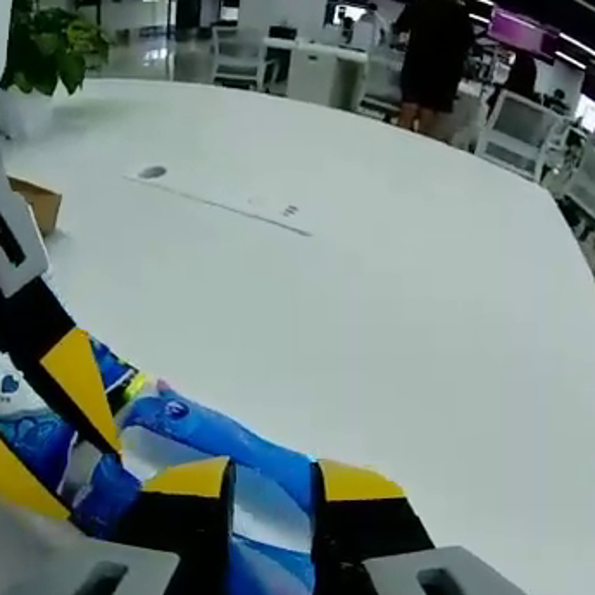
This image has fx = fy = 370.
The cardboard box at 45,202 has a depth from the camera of 327 millimetres.
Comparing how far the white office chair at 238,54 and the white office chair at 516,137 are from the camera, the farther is the white office chair at 238,54.
